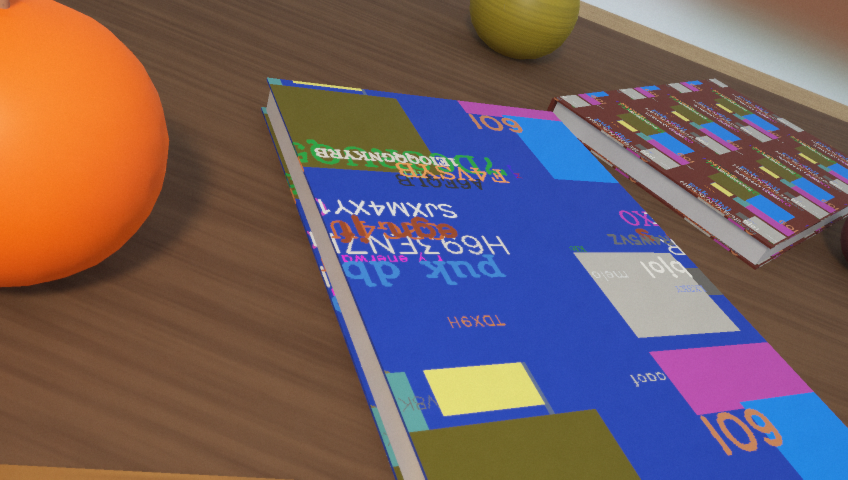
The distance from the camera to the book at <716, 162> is 0.344 m.
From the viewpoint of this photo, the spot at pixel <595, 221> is 0.252 m away.
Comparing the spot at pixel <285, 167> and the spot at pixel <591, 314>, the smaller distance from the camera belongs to the spot at pixel <591, 314>.
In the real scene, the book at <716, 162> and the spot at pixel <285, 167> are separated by 0.218 m, point to point.
